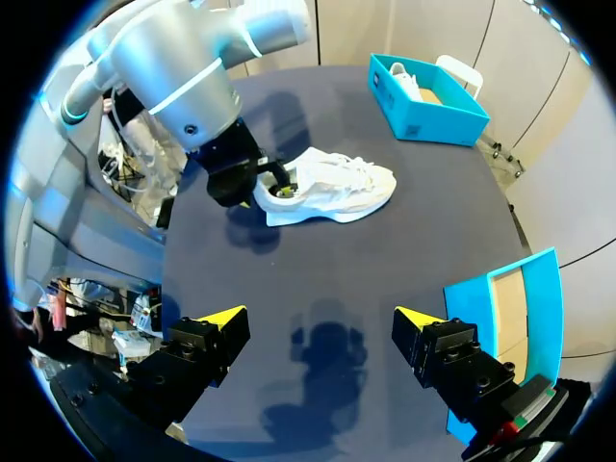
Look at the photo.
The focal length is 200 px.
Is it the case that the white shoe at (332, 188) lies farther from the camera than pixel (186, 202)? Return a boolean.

False

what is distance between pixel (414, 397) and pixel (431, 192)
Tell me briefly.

46.7 centimetres or so.

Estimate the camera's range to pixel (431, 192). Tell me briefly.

43.6 centimetres.

